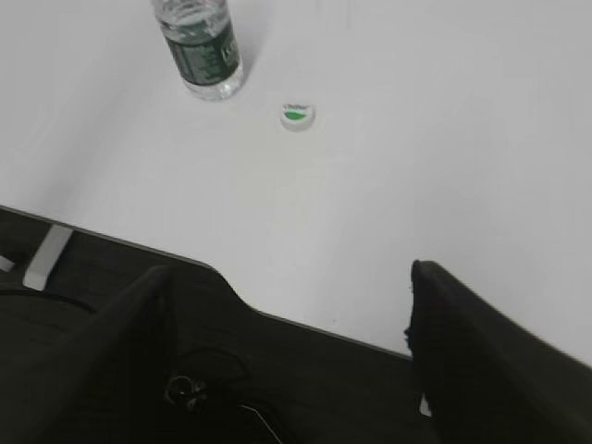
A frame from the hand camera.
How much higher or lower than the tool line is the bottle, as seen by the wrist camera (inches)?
up 2.0 inches
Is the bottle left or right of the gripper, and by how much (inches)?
left 2.8 inches
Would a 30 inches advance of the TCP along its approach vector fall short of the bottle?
no
